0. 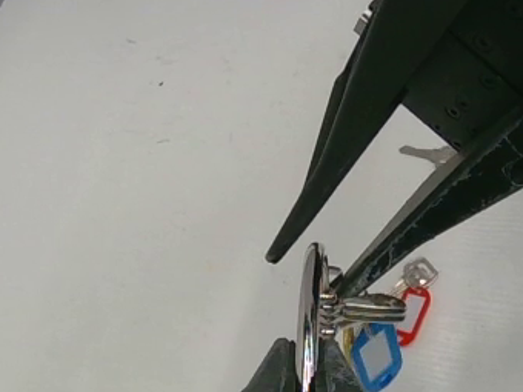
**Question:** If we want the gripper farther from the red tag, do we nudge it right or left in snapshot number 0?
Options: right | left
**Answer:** left

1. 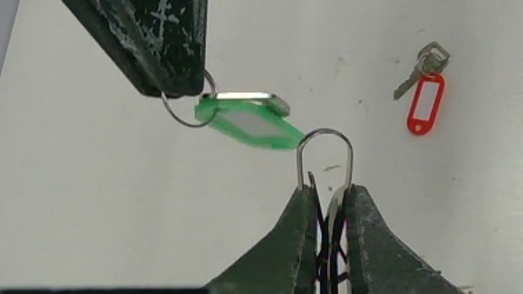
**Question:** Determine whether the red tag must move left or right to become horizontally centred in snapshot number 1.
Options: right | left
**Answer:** left

